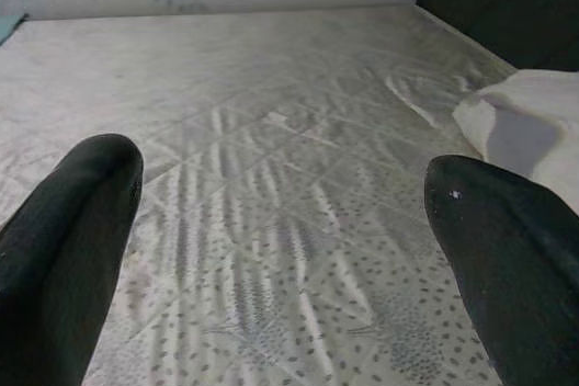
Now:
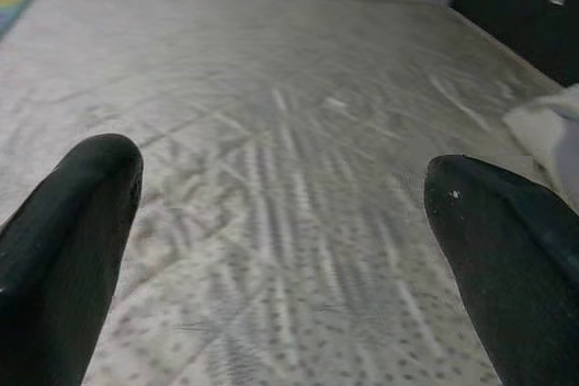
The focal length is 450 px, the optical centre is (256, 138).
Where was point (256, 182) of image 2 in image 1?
[176, 206]
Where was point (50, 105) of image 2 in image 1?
out of view
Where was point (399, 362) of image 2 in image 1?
[286, 380]
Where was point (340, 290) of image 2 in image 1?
[239, 309]
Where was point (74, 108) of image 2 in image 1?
[12, 150]
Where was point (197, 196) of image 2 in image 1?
hidden
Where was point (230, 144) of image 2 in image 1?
[157, 170]
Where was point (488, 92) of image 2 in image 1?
[443, 88]
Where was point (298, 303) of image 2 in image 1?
[192, 326]
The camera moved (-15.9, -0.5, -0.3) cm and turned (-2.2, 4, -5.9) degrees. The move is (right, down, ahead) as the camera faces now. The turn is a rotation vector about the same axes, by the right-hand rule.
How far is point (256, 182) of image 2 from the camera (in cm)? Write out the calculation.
Same point in image 1: (176, 206)
Lens distortion: small
Corrected for the turn = (176, 206) rotated by (2.2, -4, 5.9) degrees = (138, 179)
Parallax in x = 138 - 256 = -118 px
Pixels from centre = 138 - 256 = -118 px
Depth = (focal length * move right - pixels from centre * move ahead) / parallax = (450 * (-15.9) - (-118) * (-0.3)) / (-118) = (-7155 - 35.4) / (-118) = -7190.4 / (-118) = 60.9 cm
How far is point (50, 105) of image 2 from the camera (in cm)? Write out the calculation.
Same point in image 1: out of view, so can't triangulate
Depth ~ 69.4 cm
